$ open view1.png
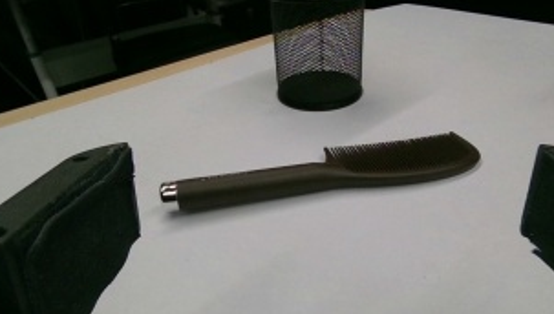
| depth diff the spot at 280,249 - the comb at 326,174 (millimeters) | -39 |
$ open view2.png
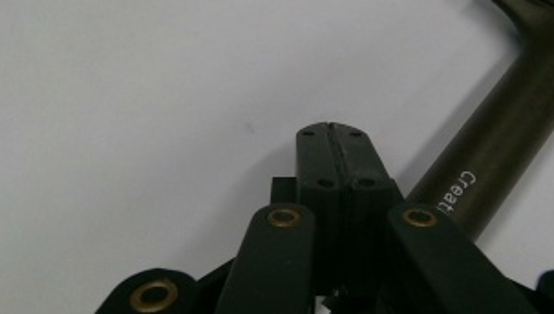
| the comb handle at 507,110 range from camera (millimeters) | 88 |
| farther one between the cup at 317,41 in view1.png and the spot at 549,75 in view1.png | spot at 549,75 in view1.png |
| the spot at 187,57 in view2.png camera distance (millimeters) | 125 |
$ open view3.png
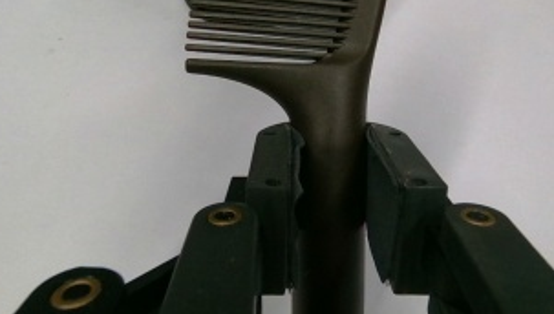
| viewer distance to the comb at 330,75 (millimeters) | 95 |
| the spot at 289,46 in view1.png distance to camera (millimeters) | 335 |
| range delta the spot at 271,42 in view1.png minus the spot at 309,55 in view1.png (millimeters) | 264 |
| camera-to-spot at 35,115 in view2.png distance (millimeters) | 123 |
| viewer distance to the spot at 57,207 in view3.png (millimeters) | 169 |
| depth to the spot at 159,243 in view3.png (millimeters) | 159 |
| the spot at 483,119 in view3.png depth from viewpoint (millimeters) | 181 |
